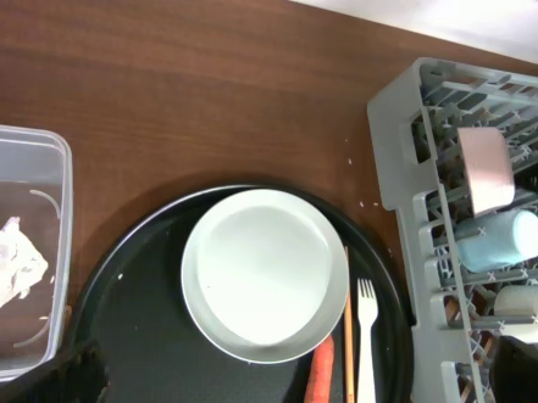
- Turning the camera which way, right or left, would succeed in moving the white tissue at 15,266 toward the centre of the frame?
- Left
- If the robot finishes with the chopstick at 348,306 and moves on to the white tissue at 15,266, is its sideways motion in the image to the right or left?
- Left
